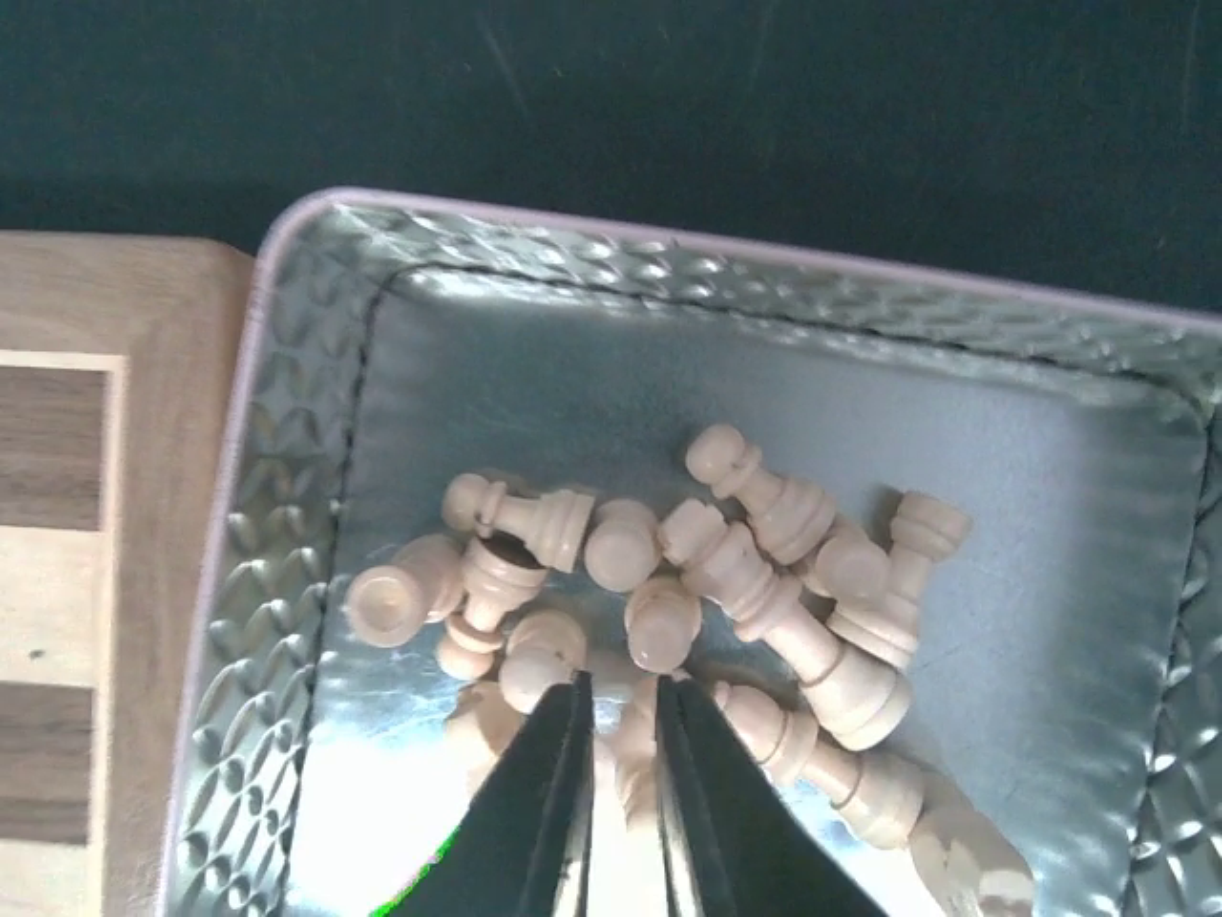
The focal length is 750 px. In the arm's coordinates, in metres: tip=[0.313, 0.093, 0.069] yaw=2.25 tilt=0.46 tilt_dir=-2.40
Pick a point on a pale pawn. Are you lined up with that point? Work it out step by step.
Pale pawn: at (548, 524)
Spot straight below the gripper: (630, 650)
Error right in the picture ≈ -0.015 m
Error up in the picture ≈ 0.023 m
Picture right, in the arm's axes = (cos(yaw), sin(yaw)) = (cos(2.25), sin(2.25)) = (-0.628, 0.778)
Picture up, in the arm's axes = (-sin(yaw), cos(yaw)) = (-0.778, -0.628)
Move = error right × picture right + error up × picture up = -0.015 × (-0.628, 0.778) + 0.023 × (-0.778, -0.628) = (-0.008, -0.026) m
Goal = tip + move = (0.313, 0.093) + (-0.008, -0.026) = (0.305, 0.067) m
Distance to move = √((-0.008)² + (-0.026)²) = 0.027 m
Lined up (within 0.02 m)? 0.027 ≥ 0.02, so no
